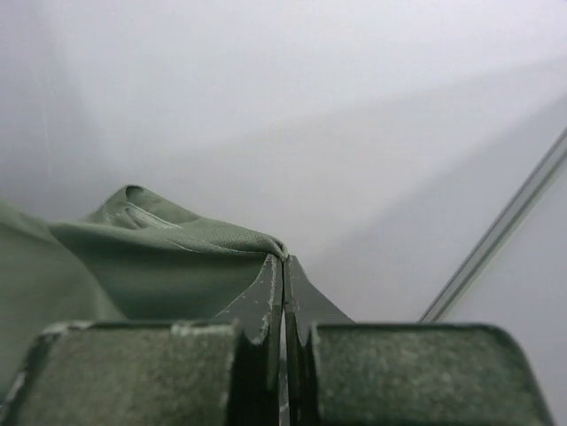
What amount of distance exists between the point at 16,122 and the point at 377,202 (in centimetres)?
84.4

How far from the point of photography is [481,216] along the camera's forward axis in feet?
2.127

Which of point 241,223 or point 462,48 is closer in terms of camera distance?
point 462,48

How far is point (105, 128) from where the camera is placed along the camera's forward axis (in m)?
0.756

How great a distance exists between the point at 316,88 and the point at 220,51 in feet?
0.630

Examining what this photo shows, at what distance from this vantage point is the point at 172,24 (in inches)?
25.03

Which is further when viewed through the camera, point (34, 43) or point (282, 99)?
point (34, 43)

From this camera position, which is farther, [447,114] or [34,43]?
[34,43]

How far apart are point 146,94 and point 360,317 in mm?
742

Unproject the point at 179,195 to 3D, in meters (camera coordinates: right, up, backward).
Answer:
(-0.244, 0.048, -0.785)

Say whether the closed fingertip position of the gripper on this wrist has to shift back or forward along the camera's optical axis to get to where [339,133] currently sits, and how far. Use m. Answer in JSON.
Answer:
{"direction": "forward", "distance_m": 0.497}

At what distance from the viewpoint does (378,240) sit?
722 mm

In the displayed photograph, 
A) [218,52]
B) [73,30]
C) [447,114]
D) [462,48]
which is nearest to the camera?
[462,48]

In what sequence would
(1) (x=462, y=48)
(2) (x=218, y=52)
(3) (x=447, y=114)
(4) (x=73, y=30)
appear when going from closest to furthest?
(1) (x=462, y=48)
(3) (x=447, y=114)
(2) (x=218, y=52)
(4) (x=73, y=30)

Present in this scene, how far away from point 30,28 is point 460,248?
0.974 meters

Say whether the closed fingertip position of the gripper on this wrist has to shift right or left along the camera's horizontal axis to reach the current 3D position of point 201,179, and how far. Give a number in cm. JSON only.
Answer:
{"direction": "left", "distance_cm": 18.4}

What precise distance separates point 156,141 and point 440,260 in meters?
0.646

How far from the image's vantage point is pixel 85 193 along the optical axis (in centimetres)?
84.9

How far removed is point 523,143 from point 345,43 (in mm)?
345

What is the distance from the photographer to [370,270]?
75.8 cm

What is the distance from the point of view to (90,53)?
69.2cm

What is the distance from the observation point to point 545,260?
0.556 meters

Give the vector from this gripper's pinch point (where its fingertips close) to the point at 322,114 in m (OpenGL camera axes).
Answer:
(0.068, 0.207, -0.490)

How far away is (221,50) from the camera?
635 millimetres

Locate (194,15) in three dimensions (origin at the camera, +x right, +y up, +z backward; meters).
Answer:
(-0.168, 0.364, -0.622)

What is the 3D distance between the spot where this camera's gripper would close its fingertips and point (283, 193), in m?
0.580

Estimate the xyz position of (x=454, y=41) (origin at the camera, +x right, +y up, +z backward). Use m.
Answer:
(0.265, 0.277, -0.542)
